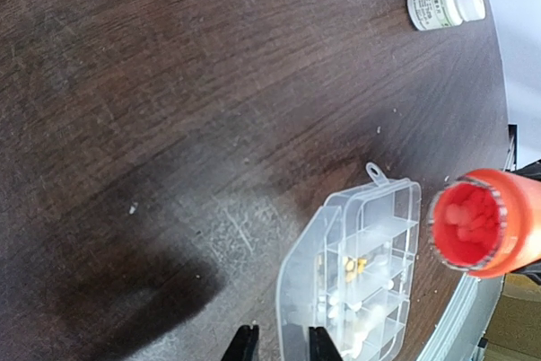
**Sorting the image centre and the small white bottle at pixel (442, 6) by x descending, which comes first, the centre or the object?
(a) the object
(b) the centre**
(a) the object

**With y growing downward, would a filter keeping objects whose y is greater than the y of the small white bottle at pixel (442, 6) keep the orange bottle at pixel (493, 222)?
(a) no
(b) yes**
(b) yes

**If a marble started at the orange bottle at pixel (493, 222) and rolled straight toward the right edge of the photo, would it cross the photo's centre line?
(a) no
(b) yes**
(a) no

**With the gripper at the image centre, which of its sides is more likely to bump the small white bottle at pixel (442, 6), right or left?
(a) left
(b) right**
(b) right

